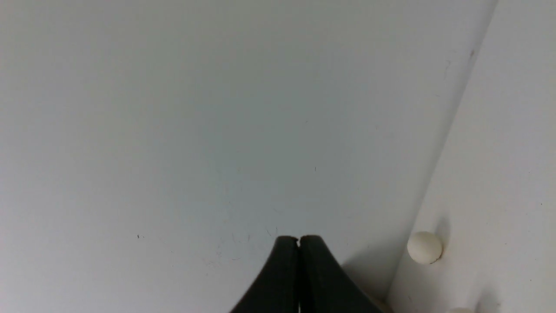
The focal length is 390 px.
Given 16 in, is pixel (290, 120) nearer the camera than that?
no
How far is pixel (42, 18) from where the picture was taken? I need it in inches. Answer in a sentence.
Relative to the camera, pixel (42, 18) sits at a depth of 19.6 in.
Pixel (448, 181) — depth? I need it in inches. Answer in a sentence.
Seen from the camera, pixel (448, 181) lies at a depth of 21.4 in.
